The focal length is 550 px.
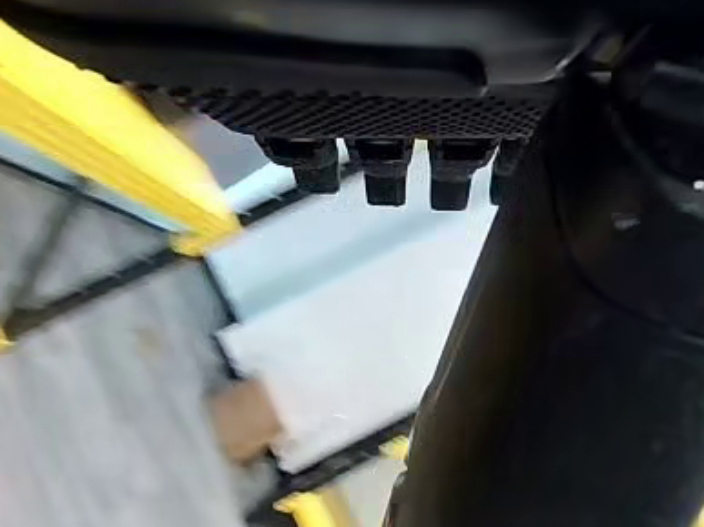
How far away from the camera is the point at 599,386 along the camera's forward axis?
58 millimetres

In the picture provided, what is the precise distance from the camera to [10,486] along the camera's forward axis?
0.973 meters

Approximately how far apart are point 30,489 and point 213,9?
1.145 m

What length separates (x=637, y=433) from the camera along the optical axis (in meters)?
0.058

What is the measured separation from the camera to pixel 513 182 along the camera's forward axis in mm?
63

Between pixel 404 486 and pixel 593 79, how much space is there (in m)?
0.060

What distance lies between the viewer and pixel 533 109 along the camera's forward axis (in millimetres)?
71

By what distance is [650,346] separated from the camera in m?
0.055

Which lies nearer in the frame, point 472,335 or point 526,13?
point 526,13

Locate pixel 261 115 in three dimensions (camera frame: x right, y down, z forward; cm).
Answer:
(-1.4, -2.3, 8.6)

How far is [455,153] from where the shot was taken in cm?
12.4

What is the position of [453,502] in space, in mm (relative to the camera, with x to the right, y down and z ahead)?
(13, 30, 70)

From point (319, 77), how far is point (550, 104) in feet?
0.087

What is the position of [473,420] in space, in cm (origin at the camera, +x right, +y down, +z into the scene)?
(1.5, 1.9, 6.7)

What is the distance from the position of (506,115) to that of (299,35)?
0.035m

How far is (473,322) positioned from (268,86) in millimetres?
38

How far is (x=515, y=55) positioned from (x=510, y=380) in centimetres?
3.6

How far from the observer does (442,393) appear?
0.240 feet

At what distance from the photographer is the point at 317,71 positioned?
0.058m
